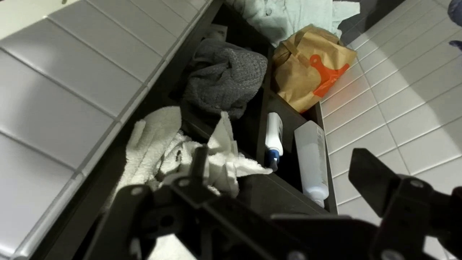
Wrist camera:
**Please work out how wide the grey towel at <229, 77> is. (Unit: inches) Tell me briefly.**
Roughly 5.6 inches.

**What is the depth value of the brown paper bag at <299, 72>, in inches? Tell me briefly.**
26.8 inches, roughly.

